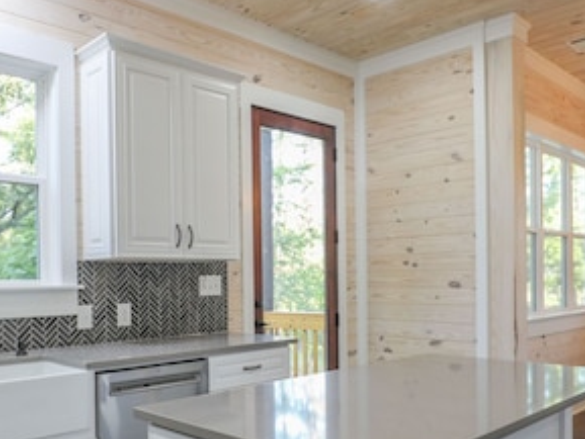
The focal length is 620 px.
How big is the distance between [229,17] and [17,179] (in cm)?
173

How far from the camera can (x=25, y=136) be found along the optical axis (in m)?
3.20

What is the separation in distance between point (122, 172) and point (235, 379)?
3.91 ft

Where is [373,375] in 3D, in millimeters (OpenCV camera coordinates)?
(299, 582, 2266)

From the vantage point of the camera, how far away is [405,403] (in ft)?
5.86

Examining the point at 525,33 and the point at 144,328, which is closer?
the point at 144,328

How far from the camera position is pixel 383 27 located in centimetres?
434

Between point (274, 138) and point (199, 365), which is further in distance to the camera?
point (274, 138)

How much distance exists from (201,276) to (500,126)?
2156 millimetres

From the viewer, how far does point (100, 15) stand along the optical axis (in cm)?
341

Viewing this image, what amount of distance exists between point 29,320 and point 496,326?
284cm

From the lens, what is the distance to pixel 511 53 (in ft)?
13.6

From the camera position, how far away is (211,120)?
3524 mm

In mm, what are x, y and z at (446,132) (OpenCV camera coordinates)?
(1062, -587, 4421)

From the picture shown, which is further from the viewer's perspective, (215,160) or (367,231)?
(367,231)

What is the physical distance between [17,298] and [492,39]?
3.33m

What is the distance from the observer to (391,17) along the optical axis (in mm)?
4176

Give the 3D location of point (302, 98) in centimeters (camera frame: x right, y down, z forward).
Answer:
(7, -85, 452)

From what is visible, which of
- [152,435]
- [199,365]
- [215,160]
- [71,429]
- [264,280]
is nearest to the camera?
[152,435]

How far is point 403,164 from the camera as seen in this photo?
4.64 meters

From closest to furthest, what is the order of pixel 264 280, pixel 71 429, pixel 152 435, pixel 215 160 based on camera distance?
1. pixel 152 435
2. pixel 71 429
3. pixel 215 160
4. pixel 264 280

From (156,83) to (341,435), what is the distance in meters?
2.36

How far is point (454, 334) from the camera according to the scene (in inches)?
168
